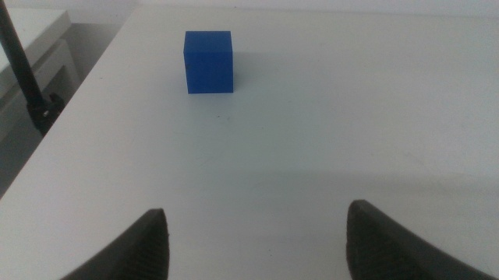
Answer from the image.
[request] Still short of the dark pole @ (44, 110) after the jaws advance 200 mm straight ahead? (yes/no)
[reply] Yes.
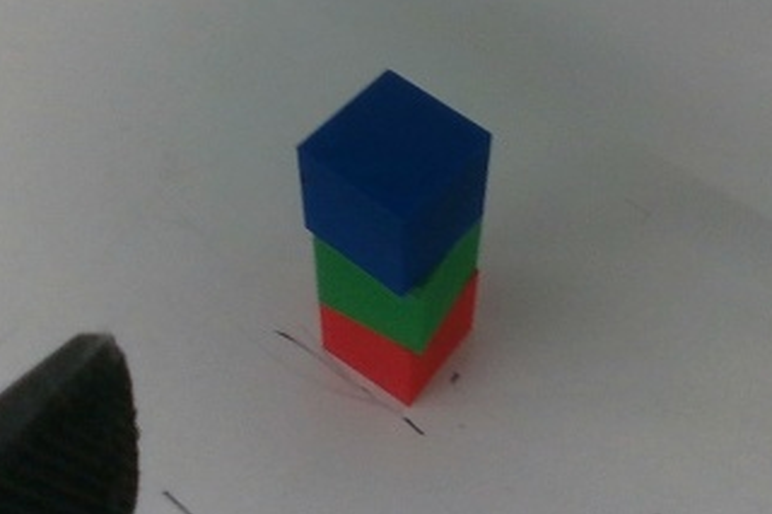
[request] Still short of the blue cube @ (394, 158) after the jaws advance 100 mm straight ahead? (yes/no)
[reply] Yes.
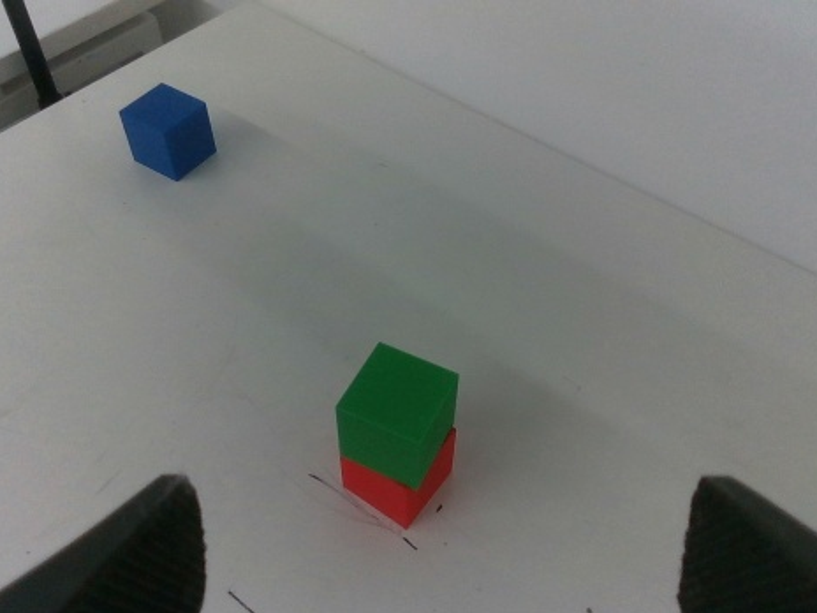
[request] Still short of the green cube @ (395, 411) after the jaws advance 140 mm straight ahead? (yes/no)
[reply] Yes.
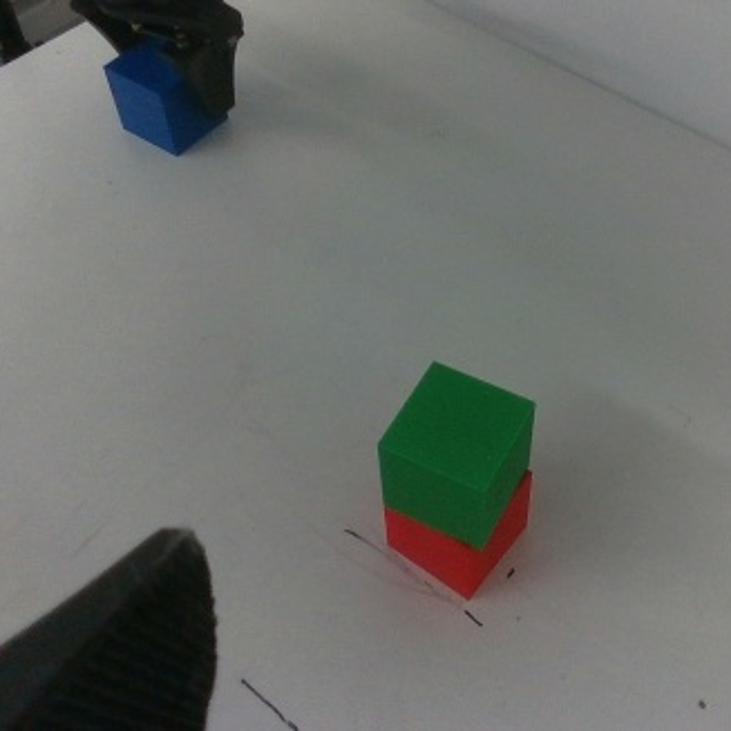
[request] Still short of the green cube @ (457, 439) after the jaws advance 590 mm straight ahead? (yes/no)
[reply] No.
